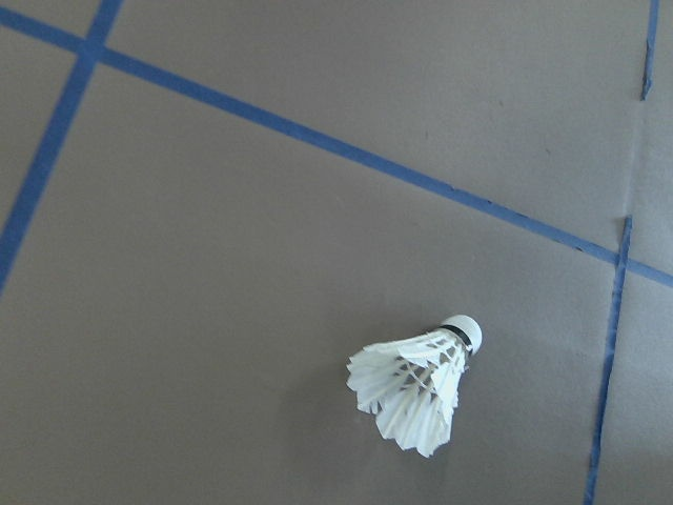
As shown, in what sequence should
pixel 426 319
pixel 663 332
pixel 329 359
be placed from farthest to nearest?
pixel 663 332 → pixel 426 319 → pixel 329 359

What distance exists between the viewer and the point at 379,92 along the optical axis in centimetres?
33.1

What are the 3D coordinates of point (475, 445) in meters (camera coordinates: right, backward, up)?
(0.093, -0.330, -0.123)

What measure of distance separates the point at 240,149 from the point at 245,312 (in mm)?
96

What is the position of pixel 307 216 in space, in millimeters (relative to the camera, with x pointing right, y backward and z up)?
(-17, -303, 28)

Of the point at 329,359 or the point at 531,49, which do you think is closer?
the point at 329,359

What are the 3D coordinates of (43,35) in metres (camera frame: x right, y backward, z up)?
(-0.154, -0.260, 0.119)

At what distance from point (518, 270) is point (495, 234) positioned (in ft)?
0.106

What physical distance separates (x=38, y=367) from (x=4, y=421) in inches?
1.09

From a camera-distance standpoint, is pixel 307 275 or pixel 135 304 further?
pixel 307 275

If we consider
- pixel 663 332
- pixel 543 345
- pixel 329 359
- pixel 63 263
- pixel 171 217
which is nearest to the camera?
pixel 63 263

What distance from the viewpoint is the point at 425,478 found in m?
0.313

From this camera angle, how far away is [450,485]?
1.047 feet

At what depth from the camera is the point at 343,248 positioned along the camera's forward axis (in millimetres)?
309

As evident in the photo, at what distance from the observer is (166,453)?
0.259 m

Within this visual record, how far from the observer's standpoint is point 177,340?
0.267 metres

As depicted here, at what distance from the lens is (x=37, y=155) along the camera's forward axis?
25.2 cm

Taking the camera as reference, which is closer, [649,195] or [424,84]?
[424,84]

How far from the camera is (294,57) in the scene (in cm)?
31.1

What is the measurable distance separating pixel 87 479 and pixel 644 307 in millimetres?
413

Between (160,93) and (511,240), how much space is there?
9.96 inches

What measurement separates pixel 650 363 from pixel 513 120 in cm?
22.6

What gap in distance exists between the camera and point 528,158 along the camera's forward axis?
374 mm
